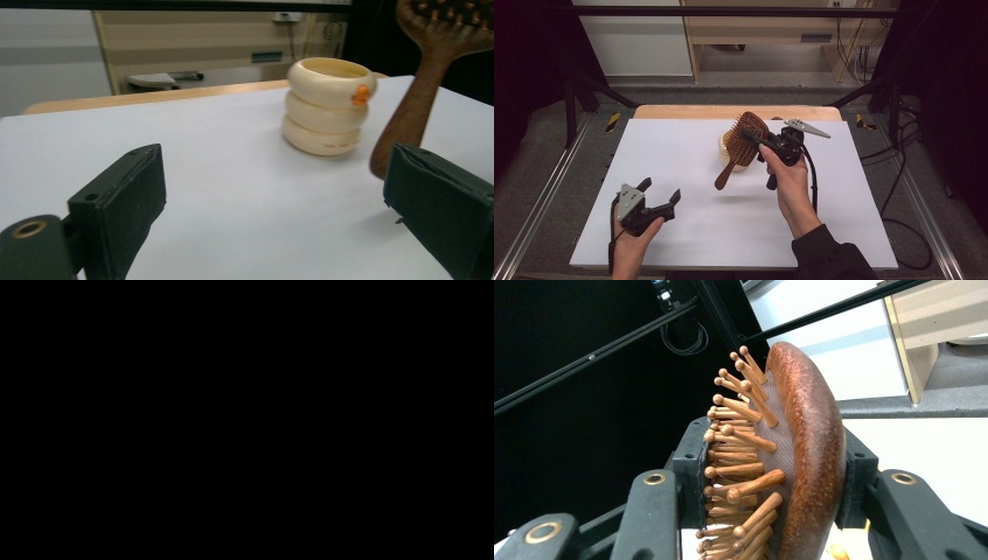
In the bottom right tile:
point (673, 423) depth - 144 cm
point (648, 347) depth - 133 cm
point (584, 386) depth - 114 cm
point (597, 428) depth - 119 cm
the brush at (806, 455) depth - 7 cm
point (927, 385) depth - 144 cm
